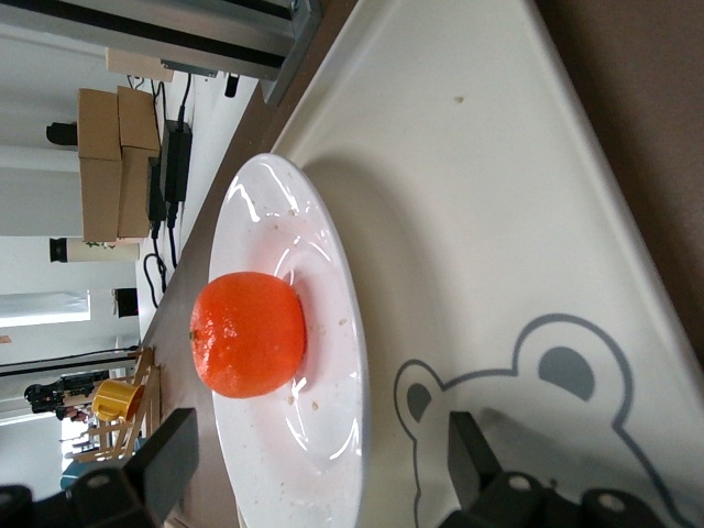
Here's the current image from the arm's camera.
The TCP, moving up or down in the tool frame to center on the orange, needs to go 2.0 cm up.
The lateral correction needed for the orange is to the left.
Moving straight along its axis, the tool tip reaches the level of the orange after 6.8 cm.
